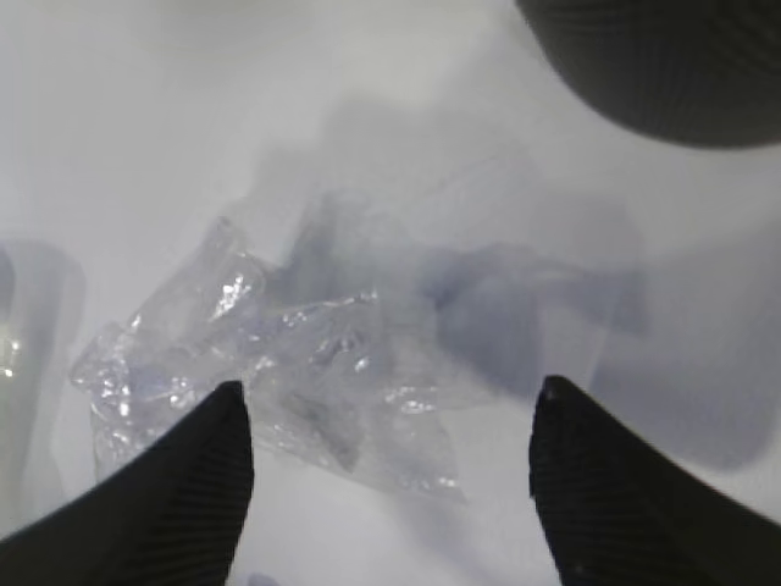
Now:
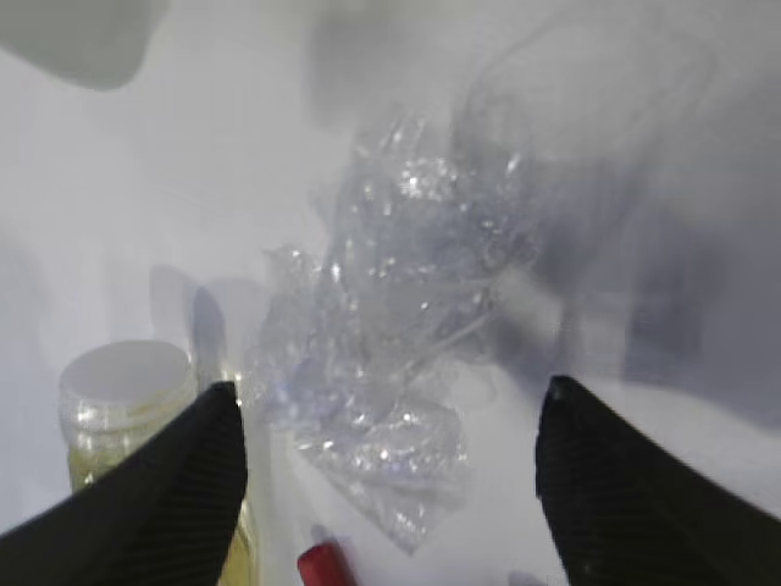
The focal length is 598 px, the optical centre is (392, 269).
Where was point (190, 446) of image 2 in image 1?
on the gripper
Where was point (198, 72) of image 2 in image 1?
[56, 29]
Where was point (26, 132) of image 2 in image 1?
out of view
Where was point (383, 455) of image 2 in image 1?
hidden
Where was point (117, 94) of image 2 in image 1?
out of view
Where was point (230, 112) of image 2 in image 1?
[79, 77]
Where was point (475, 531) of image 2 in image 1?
hidden
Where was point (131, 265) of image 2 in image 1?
out of view
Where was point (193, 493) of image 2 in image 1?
on the gripper
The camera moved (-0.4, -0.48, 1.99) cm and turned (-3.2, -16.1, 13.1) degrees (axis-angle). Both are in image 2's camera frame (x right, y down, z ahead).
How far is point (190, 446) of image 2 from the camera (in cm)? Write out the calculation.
In image 1: it moves with the camera, so can't triangulate
Estimated depth ≈ 9.1 cm
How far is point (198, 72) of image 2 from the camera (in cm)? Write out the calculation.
In image 1: (56, 29)
Lens distortion: small
Without the rotation = (56, 29) rotated by (3.2, 16.1, -13.1) degrees = (203, 77)
Parallax in x = 203 - 198 = 5 px, too small to triangulate
Estimated depth ≈ 18.6 cm
